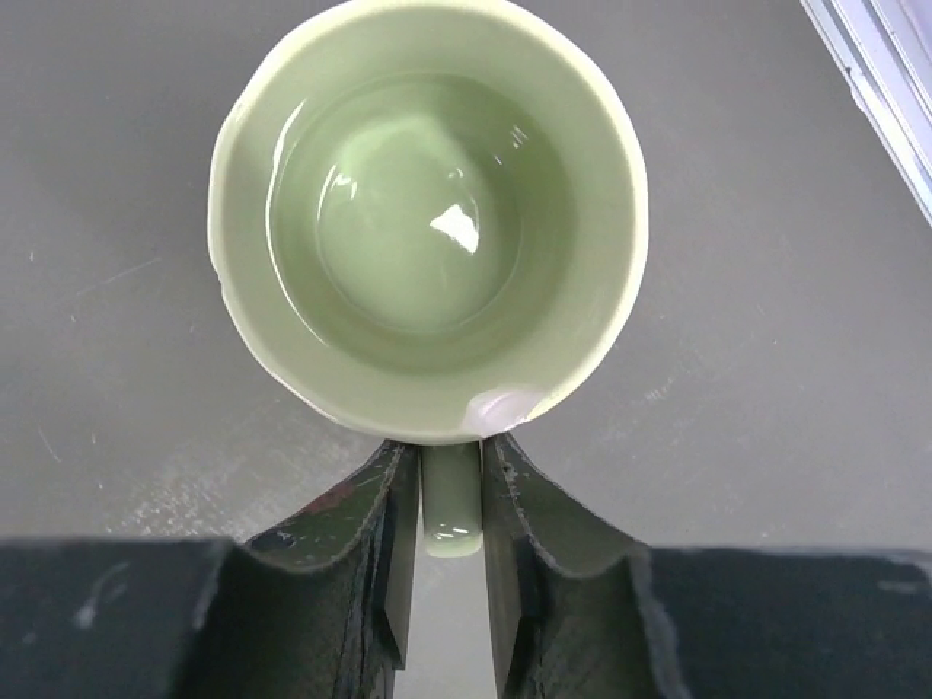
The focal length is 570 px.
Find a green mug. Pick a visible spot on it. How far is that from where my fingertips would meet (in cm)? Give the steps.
Where the fingertips would meet: pixel (451, 431), depth ≈ 14.9 cm
Green mug: pixel (428, 197), depth ≈ 15.1 cm
Forward = object depth - fingertip depth = 15.1 - 14.9 = 0.2 cm
Right of the fingertips ≈ -0.6 cm
Down from the fingertips ≈ -6.2 cm
Straight-line distance = √(forward² + right² + down²) = √(0.2² + (-0.6)² + (-6.2)²) = 6.2 cm
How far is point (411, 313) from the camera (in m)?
0.158
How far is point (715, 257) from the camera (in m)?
0.214
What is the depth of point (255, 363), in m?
0.202
